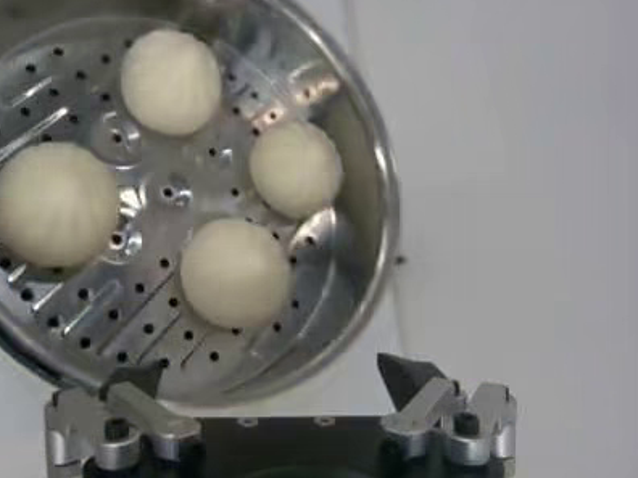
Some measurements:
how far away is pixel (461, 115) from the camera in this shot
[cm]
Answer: roughly 59.0 cm
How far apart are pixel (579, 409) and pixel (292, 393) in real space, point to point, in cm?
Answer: roughly 25.2 cm
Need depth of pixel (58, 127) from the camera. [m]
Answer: roughly 0.338 m
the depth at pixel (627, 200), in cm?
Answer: roughly 45.1 cm
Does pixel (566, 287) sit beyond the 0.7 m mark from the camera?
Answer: no
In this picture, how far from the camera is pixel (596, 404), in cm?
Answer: roughly 45.8 cm
